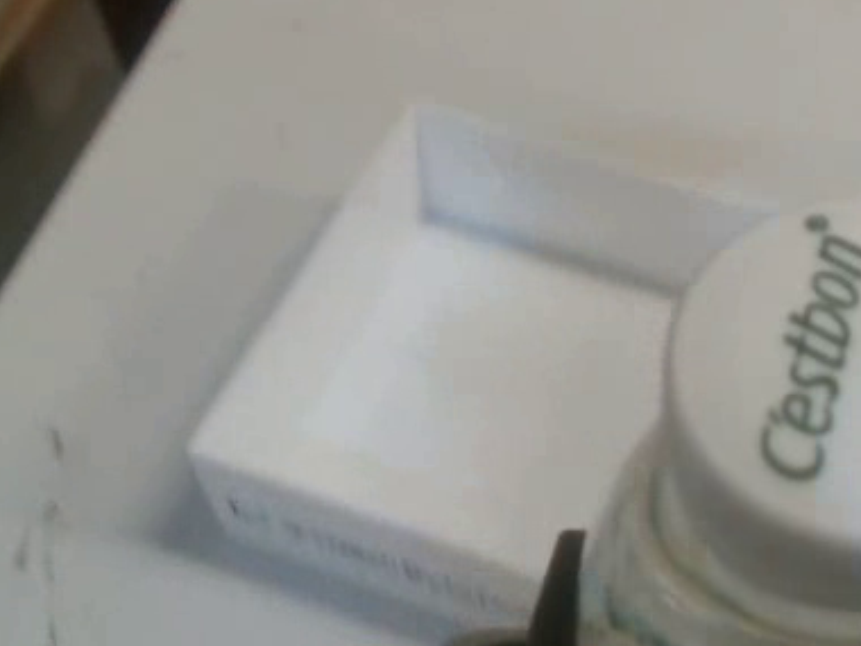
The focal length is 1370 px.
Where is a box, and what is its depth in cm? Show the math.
Pixel: (438, 404)
Endpoints: (340, 573), (581, 155)
Apparent size = √((581 - 340)² + (573 - 155)²) = 482 px
True size ≈ 21.4 cm
Distance from the camera = focal length · true size / apparent size = 1370 · 21.4 / 482 = 60.8 cm
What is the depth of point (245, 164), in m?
0.71
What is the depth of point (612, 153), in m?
0.71
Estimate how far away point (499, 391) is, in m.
0.63
